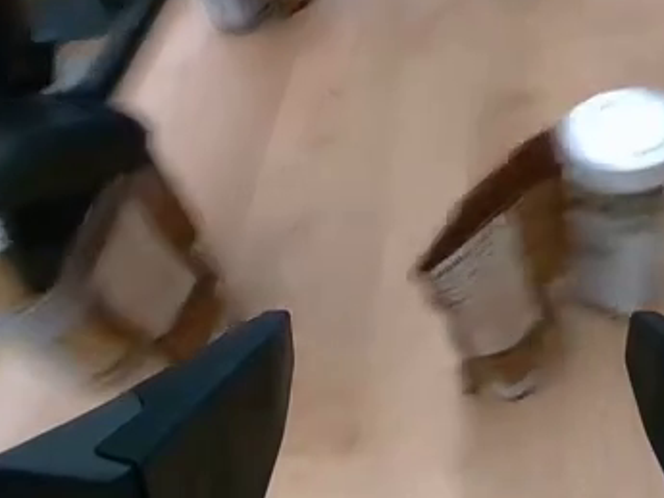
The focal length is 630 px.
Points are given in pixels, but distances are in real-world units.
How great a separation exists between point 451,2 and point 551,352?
0.322 meters

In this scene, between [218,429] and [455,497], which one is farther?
[455,497]

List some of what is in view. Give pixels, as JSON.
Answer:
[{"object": "white-lidded glass jar", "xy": [620, 193]}]

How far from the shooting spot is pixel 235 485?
0.266ft

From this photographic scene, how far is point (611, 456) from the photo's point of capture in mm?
254

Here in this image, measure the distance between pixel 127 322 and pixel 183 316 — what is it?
1.33 inches

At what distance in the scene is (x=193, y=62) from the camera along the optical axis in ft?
1.762

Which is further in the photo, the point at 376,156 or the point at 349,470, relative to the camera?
the point at 376,156

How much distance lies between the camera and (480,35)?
0.453m

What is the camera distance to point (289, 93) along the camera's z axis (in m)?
0.474

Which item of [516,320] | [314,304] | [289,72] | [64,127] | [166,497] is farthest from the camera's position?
[289,72]

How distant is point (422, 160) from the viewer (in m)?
0.392

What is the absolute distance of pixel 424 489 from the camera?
0.888 feet

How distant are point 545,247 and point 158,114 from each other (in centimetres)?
35.9

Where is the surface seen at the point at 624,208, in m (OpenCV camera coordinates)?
(0.112, -0.015, 0.227)

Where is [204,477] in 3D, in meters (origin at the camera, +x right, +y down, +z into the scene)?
(-0.014, 0.026, 0.072)

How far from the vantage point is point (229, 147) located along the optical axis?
0.454 metres

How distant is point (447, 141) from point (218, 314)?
178 mm
